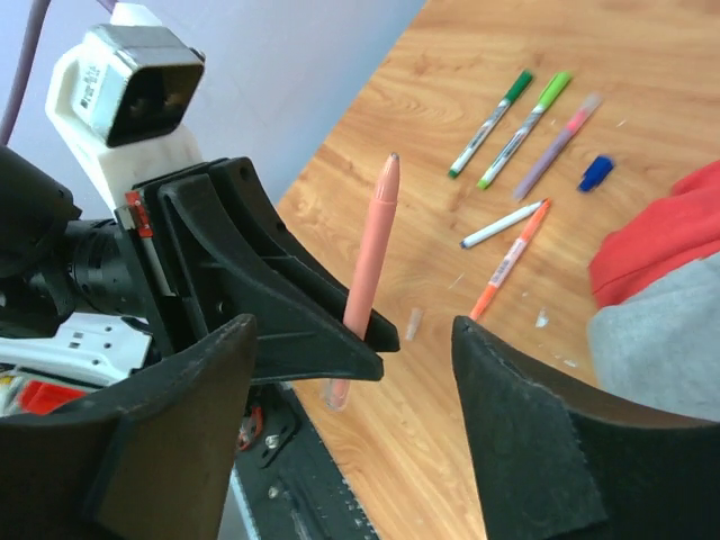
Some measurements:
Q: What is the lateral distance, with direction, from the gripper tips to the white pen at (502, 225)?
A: Right by 14.3 centimetres.
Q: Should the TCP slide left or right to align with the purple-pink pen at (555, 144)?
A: Right.
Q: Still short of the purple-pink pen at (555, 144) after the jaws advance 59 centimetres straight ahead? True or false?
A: False.
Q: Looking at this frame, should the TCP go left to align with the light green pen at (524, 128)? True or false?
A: False.
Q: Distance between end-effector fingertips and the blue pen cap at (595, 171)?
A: 31.7 centimetres.
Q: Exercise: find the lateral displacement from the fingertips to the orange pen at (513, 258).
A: Right by 14.5 centimetres.
